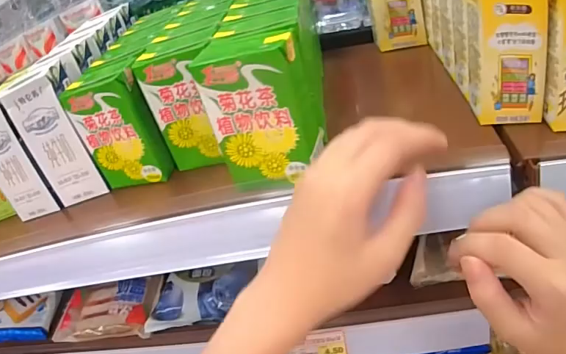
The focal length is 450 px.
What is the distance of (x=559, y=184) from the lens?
28.6cm

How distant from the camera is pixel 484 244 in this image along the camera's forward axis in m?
0.22

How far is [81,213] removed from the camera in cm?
40.8

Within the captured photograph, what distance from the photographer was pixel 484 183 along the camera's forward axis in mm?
291
